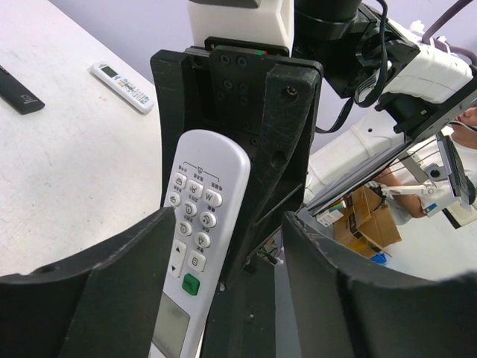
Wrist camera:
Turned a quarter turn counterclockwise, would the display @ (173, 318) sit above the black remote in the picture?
yes
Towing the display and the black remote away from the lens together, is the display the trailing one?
yes
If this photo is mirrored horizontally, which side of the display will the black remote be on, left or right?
right
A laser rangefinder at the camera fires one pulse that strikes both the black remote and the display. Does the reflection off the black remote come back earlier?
no
